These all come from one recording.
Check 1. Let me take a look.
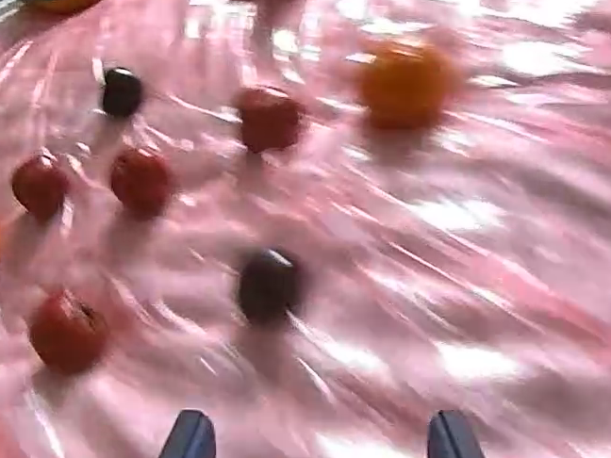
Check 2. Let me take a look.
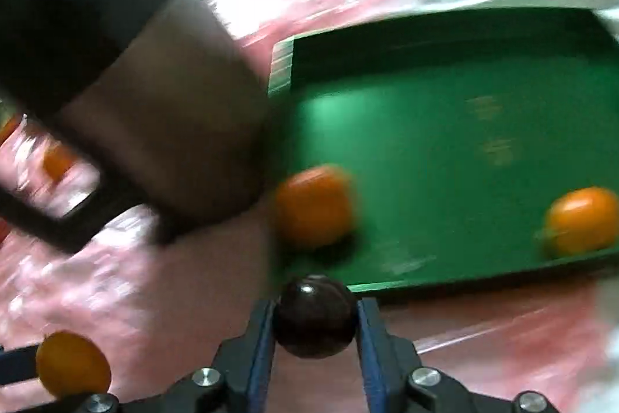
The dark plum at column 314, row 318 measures 2.7 centimetres across.
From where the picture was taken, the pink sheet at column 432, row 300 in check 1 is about 20.2 centimetres away.
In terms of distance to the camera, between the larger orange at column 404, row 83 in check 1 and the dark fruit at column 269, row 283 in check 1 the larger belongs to the larger orange.
